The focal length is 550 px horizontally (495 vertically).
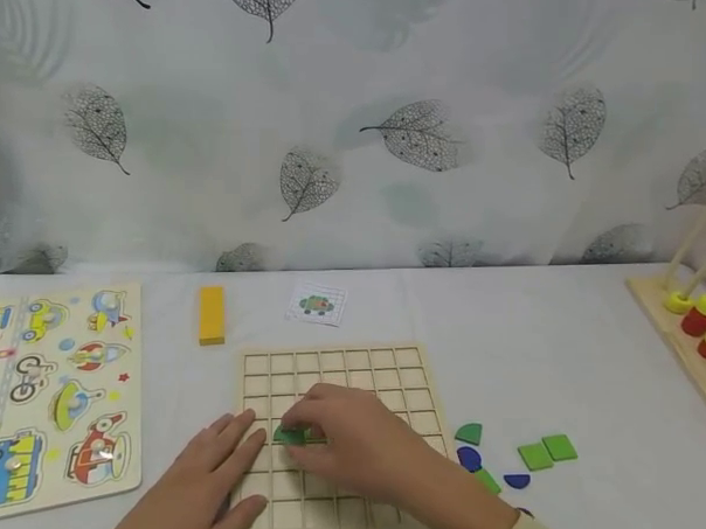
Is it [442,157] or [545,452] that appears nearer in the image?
[545,452]

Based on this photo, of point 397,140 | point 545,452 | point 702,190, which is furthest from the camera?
point 702,190

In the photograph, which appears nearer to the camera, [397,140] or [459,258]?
[397,140]

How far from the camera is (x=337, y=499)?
0.55 meters

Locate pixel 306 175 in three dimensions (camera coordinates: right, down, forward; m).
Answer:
(-0.059, -0.123, 0.673)

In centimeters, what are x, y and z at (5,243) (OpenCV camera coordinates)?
(-46.6, -3.0, 70.9)

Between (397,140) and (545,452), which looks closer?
(545,452)

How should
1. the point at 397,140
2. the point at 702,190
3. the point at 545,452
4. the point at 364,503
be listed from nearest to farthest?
the point at 364,503 < the point at 545,452 < the point at 397,140 < the point at 702,190

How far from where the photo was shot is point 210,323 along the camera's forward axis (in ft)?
2.25

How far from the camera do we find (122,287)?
728 mm

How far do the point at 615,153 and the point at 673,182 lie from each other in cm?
10.1

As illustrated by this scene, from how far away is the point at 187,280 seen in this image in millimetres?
751

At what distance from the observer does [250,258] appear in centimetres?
75.3

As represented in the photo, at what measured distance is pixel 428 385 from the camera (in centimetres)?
64.4

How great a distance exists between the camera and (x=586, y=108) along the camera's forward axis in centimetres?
65.3

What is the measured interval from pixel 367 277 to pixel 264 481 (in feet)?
1.10

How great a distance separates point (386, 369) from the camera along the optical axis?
0.66 metres

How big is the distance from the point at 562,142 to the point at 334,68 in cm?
30.6

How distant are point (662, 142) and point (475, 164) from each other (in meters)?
0.24

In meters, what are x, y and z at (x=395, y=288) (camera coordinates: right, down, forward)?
(0.057, 0.034, 0.770)

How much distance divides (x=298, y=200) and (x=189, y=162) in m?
0.14

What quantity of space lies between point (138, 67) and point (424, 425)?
525 millimetres

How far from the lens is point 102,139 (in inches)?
24.81
